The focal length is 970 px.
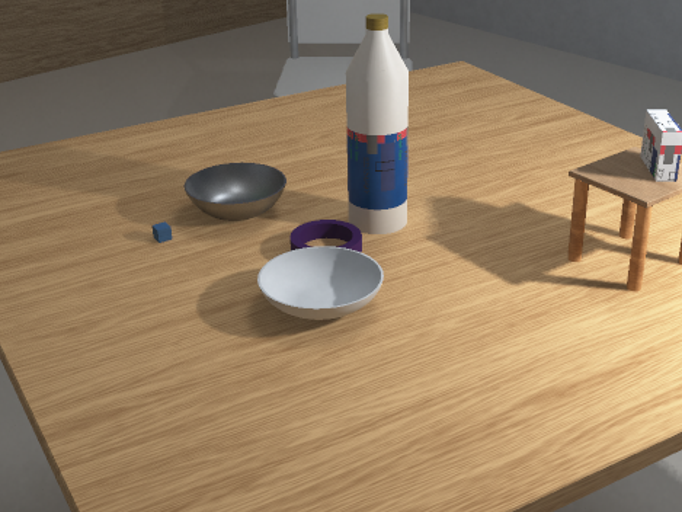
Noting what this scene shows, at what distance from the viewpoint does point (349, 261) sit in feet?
4.271

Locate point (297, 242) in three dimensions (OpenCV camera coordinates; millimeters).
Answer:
(-61, -19, 1358)

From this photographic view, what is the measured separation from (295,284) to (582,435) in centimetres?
44.1

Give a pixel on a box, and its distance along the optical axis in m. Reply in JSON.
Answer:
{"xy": [662, 146], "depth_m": 1.227}

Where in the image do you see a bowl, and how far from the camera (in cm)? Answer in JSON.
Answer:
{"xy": [320, 281], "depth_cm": 129.8}

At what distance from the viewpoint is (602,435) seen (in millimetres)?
1013

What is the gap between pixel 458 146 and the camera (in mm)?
1721

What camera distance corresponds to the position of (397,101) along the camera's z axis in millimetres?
1338

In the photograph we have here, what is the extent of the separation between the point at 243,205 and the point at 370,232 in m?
0.188

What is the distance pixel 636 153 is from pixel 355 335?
480 mm

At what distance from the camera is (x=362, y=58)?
1.322m

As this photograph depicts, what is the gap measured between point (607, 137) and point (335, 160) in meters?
0.499

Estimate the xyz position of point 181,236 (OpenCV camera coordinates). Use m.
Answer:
(-0.234, -0.029, 1.434)

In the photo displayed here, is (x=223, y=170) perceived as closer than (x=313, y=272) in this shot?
No

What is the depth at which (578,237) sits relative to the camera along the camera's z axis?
1323mm

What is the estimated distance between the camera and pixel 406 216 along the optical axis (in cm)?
144.8

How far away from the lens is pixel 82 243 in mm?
1421

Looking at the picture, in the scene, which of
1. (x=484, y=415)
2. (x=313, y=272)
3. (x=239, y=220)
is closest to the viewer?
(x=484, y=415)

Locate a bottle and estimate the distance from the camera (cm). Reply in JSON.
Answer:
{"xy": [377, 133], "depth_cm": 135.1}
